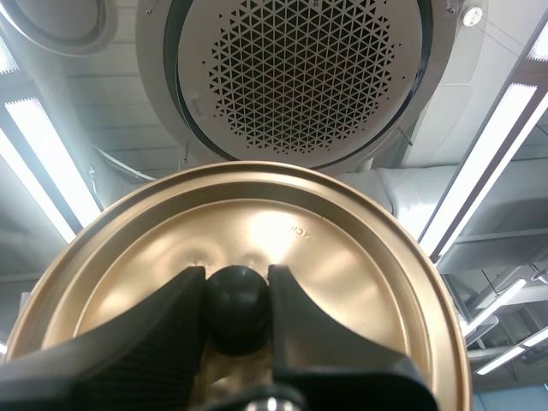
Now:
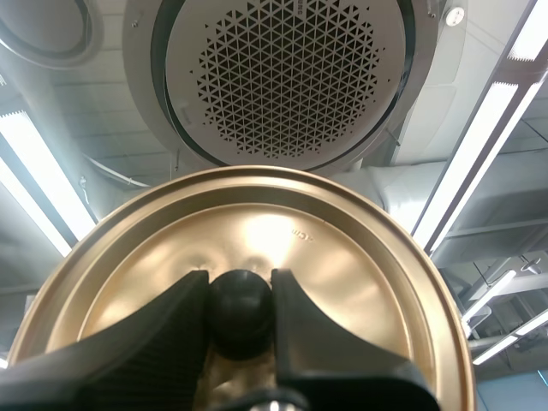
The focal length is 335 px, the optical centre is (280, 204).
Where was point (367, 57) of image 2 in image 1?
[382, 53]
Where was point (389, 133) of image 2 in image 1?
[401, 132]
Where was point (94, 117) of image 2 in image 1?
[105, 109]
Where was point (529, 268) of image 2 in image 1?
[540, 278]
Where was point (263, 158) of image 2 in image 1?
[272, 154]
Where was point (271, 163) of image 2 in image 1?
[278, 159]
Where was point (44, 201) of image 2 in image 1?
[53, 190]
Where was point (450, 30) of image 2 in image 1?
[468, 30]
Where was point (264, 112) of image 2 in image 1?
[275, 106]
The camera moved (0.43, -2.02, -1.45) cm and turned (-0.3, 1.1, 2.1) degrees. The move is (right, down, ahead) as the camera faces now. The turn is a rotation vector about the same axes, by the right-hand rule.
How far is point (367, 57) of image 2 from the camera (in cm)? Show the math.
In image 1: (382, 53)
Lens distortion: small
With the camera's turn undone = (382, 53) rotated by (0.3, -1.1, -2.1) degrees = (370, 48)
Parallax in y = 48 - 57 = -9 px, too small to triangulate
Estimated depth: about 98.2 cm
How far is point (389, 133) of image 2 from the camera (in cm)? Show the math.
In image 1: (401, 132)
Lens distortion: small
With the camera's turn undone = (401, 132) rotated by (0.3, -1.1, -2.1) degrees = (391, 126)
Parallax in y = 126 - 133 = -7 px, too small to triangulate
Estimated depth: about 124.8 cm
